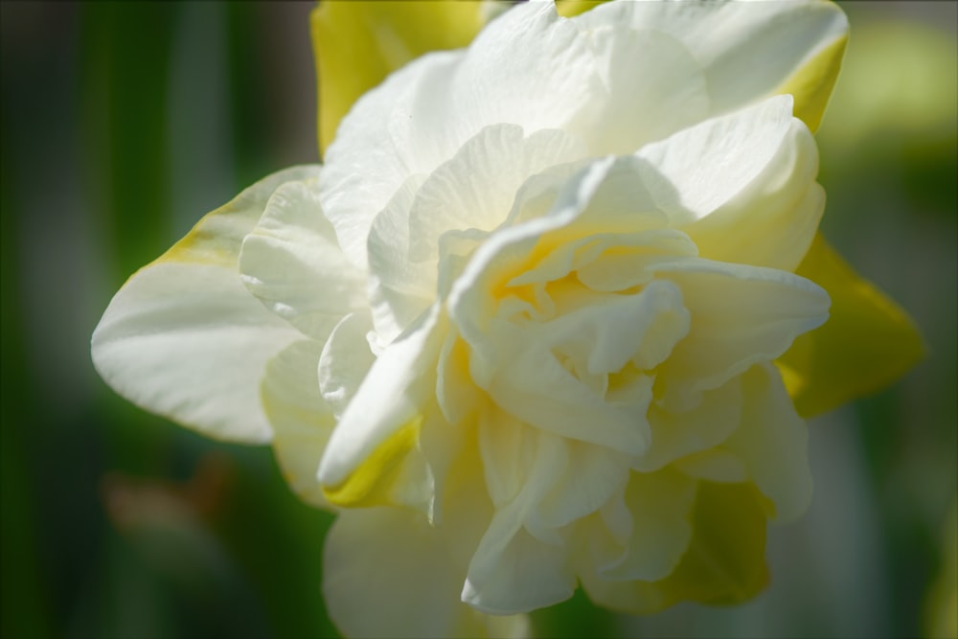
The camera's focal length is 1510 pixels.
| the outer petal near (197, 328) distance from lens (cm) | 14.0 |
